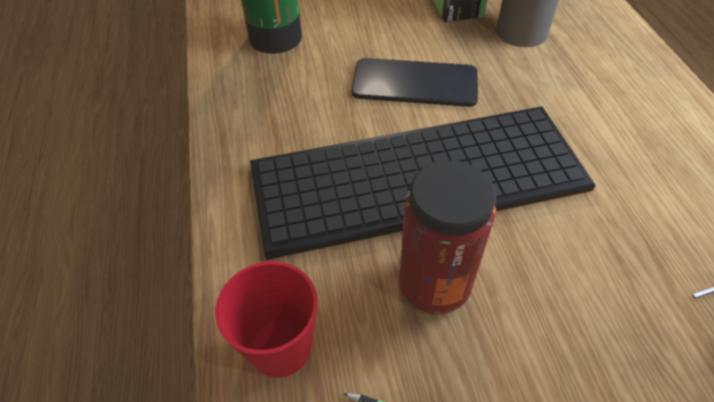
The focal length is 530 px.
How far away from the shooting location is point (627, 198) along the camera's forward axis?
0.57 meters

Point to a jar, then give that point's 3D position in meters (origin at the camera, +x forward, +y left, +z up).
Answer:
[445,235], at (0.392, -0.066, -0.025)

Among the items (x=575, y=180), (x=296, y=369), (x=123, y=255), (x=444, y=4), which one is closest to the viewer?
(x=296, y=369)

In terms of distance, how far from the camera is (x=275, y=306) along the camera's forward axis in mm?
470

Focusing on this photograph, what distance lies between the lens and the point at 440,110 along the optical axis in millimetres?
660

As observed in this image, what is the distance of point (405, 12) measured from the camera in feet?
2.61

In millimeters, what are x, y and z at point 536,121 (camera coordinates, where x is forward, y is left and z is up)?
(624, -212, 94)

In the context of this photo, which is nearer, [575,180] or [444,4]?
[575,180]

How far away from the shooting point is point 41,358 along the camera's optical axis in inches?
51.19

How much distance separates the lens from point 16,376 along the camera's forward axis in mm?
1274

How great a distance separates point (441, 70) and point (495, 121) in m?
0.12

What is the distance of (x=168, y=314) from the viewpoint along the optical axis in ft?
4.48

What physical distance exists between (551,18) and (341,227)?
1.404 ft

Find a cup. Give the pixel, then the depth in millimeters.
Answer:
(269,316), 478 millimeters

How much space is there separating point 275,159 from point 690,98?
52.4cm

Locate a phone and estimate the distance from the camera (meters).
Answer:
[415, 82], 0.682 meters

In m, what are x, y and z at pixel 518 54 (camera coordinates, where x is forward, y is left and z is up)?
(0.726, -0.223, 0.200)

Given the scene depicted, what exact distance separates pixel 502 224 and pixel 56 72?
1.99 meters

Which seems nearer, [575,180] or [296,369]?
[296,369]

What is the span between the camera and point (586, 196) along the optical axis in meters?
0.57
